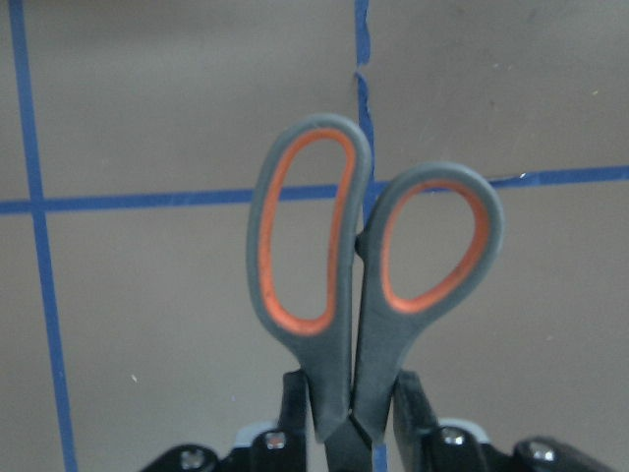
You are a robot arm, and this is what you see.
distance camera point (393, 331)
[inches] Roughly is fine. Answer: Close to 6 in.
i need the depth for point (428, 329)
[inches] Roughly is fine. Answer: Point (428, 329) sits about 13 in away.
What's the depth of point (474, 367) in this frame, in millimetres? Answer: About 330 mm.
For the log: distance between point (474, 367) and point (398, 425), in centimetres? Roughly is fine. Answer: I get 21 cm.
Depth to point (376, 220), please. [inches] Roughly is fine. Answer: That's 6 in.
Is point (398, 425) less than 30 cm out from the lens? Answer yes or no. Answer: Yes
